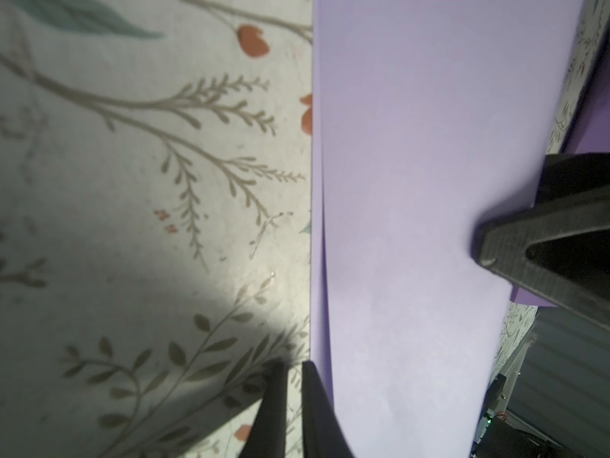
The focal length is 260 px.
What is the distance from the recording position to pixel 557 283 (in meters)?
0.091

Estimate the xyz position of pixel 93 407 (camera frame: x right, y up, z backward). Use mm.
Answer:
(-50, -40, -58)

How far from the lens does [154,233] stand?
0.185 ft

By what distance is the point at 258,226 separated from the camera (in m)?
0.074

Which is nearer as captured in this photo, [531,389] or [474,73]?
[474,73]

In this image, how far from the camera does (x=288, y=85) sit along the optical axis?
67 mm

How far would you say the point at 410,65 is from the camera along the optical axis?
7.8cm

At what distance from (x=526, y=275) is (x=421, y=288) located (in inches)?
1.30

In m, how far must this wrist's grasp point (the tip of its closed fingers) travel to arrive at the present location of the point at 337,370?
0.029

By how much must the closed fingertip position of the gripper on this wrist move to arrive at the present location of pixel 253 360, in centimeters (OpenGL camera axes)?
(-1.3, 0.8, 0.9)

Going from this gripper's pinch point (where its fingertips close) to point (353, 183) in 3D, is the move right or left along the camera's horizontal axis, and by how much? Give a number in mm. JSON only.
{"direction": "right", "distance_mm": 21}

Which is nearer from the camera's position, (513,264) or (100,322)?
(100,322)

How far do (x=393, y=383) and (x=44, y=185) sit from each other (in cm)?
14.0

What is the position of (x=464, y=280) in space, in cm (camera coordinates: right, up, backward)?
(6.3, -1.9, -10.6)

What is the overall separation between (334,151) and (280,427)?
0.075 meters

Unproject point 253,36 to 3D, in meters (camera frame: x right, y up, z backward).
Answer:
(-0.012, 0.042, -0.059)

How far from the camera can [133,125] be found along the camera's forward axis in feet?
0.160

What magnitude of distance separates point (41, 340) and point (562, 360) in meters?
0.827

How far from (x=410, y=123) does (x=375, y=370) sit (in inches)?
3.88

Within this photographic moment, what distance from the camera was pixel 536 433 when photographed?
2.118 feet

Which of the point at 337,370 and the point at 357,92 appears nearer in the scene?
the point at 357,92

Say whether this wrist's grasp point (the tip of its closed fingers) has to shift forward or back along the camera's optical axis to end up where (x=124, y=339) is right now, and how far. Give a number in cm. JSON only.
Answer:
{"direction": "back", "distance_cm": 3.7}

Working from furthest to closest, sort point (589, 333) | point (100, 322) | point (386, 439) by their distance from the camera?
point (589, 333)
point (386, 439)
point (100, 322)

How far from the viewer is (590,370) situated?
543 millimetres

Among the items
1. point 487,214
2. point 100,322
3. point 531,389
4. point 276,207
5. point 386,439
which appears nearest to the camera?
point 100,322

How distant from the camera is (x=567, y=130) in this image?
28.3 centimetres

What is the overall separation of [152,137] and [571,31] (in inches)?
5.00
